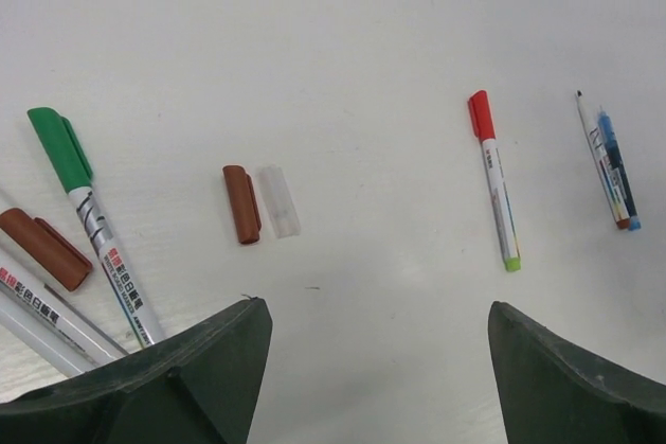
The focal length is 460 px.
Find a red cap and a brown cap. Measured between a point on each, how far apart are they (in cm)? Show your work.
Red cap: pixel (480, 111), depth ≈ 34.4 cm
Brown cap: pixel (63, 260), depth ≈ 19.5 cm
Gap across the image ≈ 23.5 cm
Depth gap = 34.4 - 19.5 = 14.9 cm
Distance = √(gap across the image² + depth gap²) = √(23.5² + 14.9²) = 27.8 cm
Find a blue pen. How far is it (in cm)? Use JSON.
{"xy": [605, 124], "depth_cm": 42.2}
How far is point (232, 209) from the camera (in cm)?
24.1
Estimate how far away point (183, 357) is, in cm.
9.3
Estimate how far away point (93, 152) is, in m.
0.222
